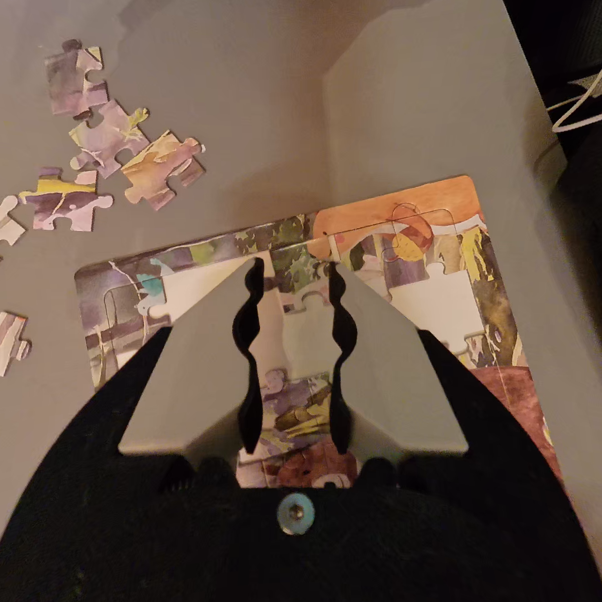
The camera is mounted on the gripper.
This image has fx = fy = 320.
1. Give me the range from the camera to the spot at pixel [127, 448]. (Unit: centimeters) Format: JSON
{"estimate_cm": 6.3}
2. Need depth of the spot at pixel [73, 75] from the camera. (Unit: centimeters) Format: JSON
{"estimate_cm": 17.5}
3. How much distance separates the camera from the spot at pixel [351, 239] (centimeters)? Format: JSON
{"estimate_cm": 16.6}
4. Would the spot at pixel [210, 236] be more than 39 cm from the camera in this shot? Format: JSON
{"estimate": false}
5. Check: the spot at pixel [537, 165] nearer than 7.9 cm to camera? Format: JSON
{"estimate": false}
